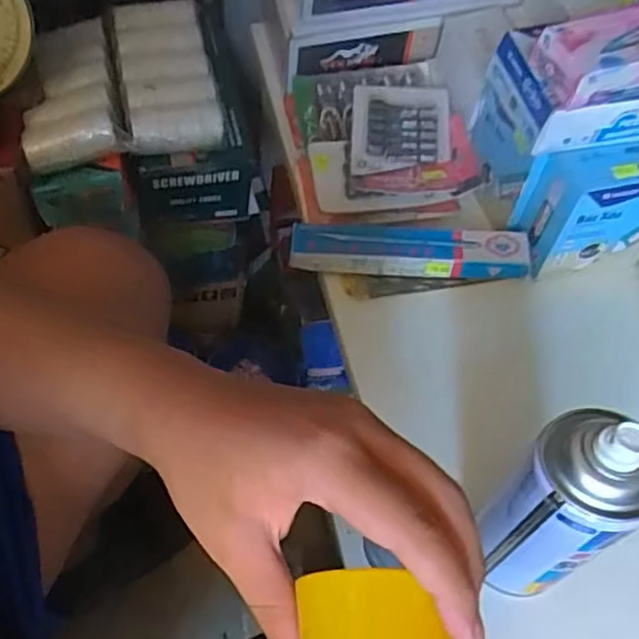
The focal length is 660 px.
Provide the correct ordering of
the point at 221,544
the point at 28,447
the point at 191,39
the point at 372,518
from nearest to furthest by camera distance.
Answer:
the point at 372,518 → the point at 221,544 → the point at 28,447 → the point at 191,39

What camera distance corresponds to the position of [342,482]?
0.25 m

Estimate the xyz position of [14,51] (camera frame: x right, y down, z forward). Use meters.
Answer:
(-0.302, -0.264, 0.629)

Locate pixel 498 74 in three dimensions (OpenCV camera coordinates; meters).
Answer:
(0.145, -0.208, 0.629)

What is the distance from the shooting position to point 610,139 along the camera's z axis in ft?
1.93

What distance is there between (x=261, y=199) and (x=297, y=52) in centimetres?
16.2

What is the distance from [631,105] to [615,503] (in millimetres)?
342

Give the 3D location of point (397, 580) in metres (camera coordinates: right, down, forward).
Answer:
(0.027, 0.097, 0.245)

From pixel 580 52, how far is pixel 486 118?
14.6 cm

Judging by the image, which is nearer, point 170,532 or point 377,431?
point 377,431

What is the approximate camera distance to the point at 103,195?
652mm

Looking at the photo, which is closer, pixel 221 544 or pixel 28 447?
pixel 221 544

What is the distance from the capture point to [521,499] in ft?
1.28

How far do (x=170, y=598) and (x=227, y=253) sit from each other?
439 mm

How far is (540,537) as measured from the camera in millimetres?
406

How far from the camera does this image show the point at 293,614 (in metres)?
0.27

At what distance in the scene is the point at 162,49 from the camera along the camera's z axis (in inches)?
28.76

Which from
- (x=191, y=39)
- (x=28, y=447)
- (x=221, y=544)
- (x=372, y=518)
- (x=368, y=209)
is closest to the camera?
(x=372, y=518)

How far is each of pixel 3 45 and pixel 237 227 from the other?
0.30 m

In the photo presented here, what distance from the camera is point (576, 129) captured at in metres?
0.57

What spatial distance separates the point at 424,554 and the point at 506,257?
42.9cm

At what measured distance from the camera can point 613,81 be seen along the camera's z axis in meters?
0.55

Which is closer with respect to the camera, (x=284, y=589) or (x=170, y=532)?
(x=284, y=589)
